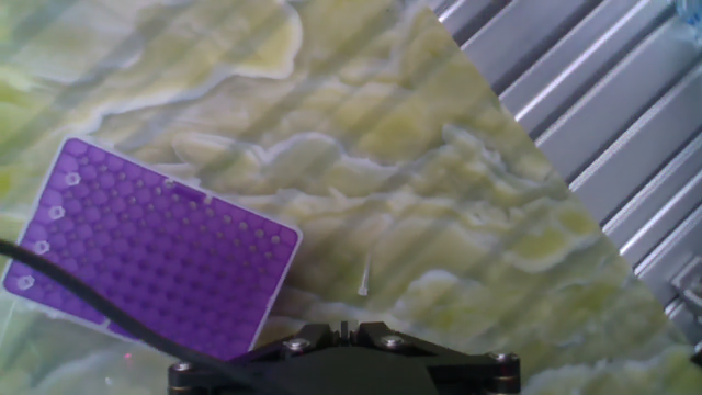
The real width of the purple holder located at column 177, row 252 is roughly 69 millimeters.
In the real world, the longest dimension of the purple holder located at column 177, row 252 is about 121 millimeters.
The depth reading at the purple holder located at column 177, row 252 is 247 millimeters.
